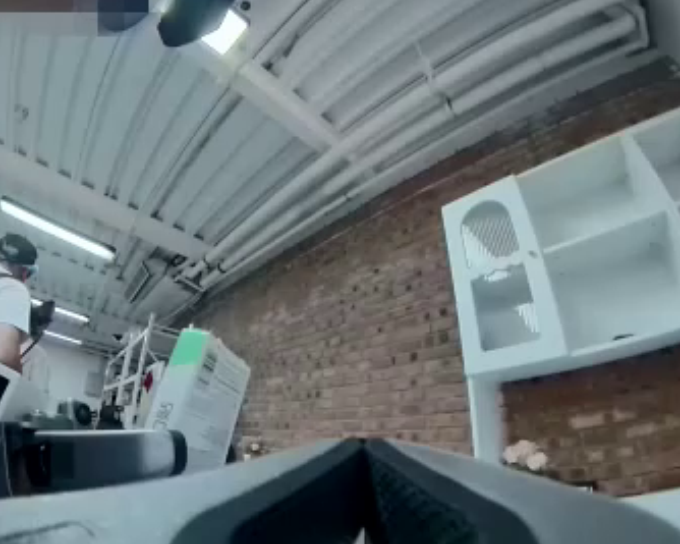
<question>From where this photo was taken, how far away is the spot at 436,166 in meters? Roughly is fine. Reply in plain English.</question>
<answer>From the lens, the spot at 436,166 is about 1.8 m away.</answer>
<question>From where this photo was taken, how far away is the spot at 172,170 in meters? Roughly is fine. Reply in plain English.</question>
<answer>From the lens, the spot at 172,170 is about 2.5 m away.</answer>
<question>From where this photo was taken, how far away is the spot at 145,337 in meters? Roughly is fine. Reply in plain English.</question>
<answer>From the lens, the spot at 145,337 is about 2.6 m away.</answer>
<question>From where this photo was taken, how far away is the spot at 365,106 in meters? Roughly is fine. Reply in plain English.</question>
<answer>From the lens, the spot at 365,106 is about 1.9 m away.</answer>
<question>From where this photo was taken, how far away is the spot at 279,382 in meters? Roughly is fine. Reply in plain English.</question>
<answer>From the lens, the spot at 279,382 is about 2.1 m away.</answer>
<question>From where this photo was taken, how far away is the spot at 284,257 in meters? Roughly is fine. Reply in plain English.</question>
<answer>From the lens, the spot at 284,257 is about 2.7 m away.</answer>
